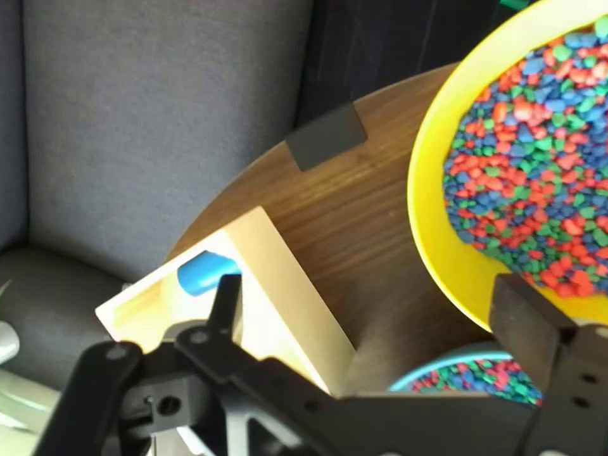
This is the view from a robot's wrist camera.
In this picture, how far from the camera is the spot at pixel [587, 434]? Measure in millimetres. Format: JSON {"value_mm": 77}
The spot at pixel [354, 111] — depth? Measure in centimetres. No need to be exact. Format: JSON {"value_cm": 30}
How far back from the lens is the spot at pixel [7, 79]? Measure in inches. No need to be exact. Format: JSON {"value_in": 46}
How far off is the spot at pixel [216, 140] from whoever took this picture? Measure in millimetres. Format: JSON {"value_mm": 1113}
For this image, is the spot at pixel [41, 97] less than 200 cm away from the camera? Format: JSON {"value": true}
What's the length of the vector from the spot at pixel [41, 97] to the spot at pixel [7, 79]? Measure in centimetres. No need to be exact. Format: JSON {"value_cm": 9}
